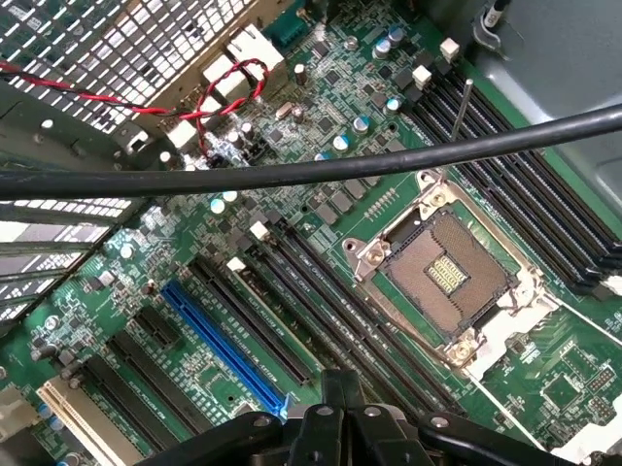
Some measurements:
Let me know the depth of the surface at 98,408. 0.211 metres
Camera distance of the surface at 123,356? 0.203 metres
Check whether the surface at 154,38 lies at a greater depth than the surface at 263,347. No
